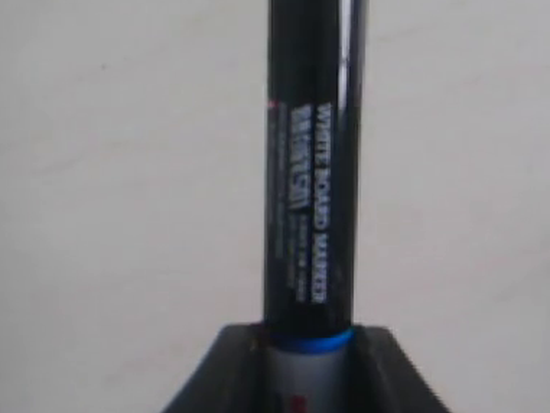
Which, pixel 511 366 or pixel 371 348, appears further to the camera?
pixel 511 366

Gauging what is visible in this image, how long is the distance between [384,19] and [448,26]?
0.050 ft

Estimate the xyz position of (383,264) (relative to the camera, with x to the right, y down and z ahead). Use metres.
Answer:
(0.028, 0.015, 0.180)

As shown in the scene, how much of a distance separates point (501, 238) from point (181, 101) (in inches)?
3.44

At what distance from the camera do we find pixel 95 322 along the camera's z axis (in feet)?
0.591

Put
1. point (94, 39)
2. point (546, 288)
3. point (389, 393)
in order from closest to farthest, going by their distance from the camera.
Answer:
point (389, 393), point (94, 39), point (546, 288)

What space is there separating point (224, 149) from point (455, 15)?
0.063m

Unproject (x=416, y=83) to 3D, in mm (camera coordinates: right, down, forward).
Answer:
(34, -30, 168)

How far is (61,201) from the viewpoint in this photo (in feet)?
0.564

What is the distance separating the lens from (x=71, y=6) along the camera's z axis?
0.160 metres

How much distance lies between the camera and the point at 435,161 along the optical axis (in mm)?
174

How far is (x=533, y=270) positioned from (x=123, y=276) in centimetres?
10.4

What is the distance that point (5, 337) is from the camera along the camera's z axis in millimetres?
180

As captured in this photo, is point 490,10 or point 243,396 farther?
point 490,10

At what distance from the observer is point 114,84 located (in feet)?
0.542

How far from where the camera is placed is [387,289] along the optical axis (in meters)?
0.182

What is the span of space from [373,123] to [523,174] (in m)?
0.041

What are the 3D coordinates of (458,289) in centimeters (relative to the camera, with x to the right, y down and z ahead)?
(4.8, 2.2, 18.3)

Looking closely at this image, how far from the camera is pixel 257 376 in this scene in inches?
3.99

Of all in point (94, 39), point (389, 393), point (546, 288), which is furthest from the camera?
point (546, 288)

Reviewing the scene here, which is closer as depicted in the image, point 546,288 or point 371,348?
point 371,348

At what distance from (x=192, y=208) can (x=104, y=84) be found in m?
0.036

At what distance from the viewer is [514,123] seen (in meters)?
0.172
